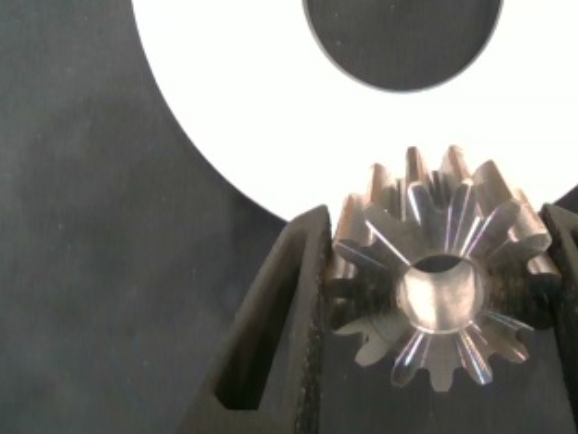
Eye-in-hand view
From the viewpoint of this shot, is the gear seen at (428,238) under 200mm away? yes
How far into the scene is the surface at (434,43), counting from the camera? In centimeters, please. 16.0cm
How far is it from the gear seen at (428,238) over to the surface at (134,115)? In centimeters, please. 11.3cm
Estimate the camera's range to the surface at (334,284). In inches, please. 4.3in
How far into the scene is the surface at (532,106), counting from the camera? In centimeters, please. 15.1cm
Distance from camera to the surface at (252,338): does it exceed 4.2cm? yes
